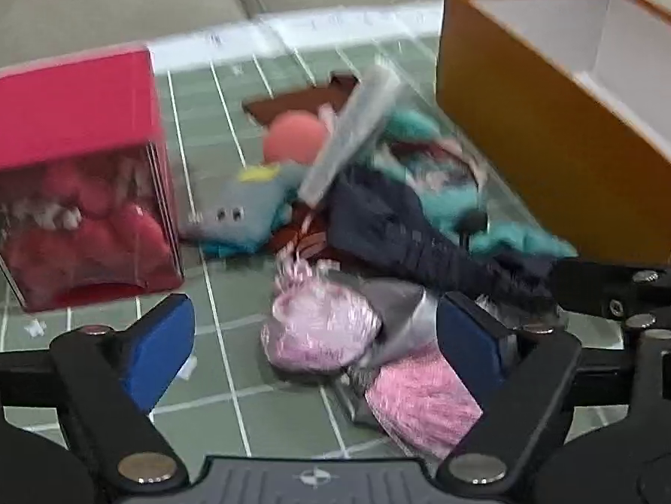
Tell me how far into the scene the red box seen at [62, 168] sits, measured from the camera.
It's about 286 mm away.
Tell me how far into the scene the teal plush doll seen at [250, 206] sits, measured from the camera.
It's about 364 mm away.
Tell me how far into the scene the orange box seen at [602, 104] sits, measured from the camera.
It's about 306 mm away.
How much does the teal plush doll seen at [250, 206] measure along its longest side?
Best guess, 87 mm.
